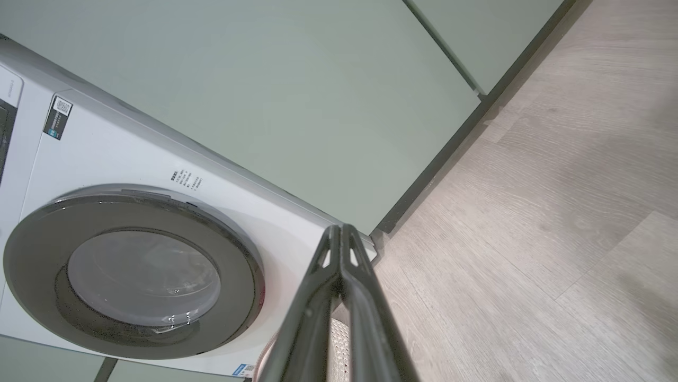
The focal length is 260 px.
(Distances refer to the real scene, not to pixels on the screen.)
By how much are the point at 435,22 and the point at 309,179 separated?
0.40 metres

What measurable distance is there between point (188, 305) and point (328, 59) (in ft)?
2.27

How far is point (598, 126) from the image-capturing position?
460mm

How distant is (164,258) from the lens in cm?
59.8

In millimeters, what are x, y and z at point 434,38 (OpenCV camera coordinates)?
(186, -346, 507)

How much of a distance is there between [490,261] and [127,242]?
2.501 feet

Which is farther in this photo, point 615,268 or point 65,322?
point 65,322

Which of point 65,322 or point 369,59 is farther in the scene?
point 65,322

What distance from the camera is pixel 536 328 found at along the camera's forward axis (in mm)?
405

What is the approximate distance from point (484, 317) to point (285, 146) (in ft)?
1.66

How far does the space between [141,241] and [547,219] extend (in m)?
0.82

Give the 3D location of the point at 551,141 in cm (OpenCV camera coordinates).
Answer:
(43.4, -14.5, 52.0)

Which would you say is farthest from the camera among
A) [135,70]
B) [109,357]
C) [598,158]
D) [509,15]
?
[109,357]

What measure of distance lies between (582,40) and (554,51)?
0.06 m

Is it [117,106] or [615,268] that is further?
[117,106]

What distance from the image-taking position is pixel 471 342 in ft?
1.55

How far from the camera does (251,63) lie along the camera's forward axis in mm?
441

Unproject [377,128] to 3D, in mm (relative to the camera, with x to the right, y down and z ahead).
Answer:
(80, -183, 562)

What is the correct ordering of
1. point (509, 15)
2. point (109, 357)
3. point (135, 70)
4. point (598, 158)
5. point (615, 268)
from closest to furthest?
point (615, 268), point (135, 70), point (598, 158), point (509, 15), point (109, 357)

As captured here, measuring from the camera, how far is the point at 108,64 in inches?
15.17

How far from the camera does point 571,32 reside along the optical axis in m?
0.59

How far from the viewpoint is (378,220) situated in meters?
0.69

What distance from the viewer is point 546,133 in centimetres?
53.5
